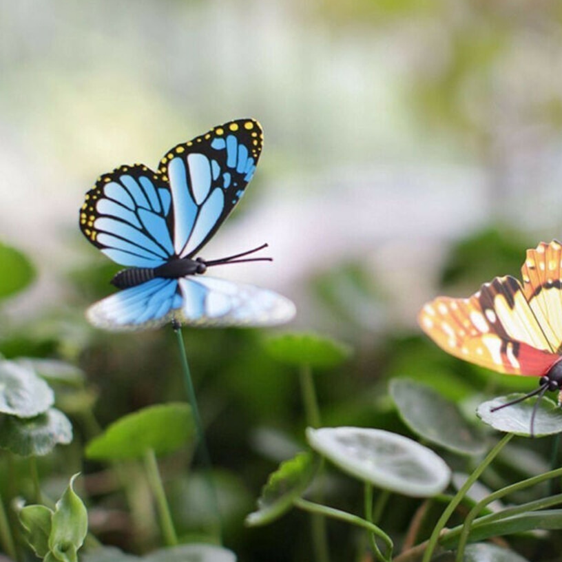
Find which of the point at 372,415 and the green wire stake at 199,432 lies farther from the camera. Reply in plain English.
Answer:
Depth comparison of the point at 372,415 and the green wire stake at 199,432: the farther is the point at 372,415.
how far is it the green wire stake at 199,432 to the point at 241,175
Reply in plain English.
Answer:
The green wire stake at 199,432 and the point at 241,175 sit about 9.4 centimetres from each other.
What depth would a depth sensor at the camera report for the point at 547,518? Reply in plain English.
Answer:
The point at 547,518 appears at a camera distance of 35.1 centimetres.
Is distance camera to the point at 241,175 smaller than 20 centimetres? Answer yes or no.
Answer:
no
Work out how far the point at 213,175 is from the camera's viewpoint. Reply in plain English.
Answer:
From where the picture was taken, the point at 213,175 is about 36.9 centimetres away.
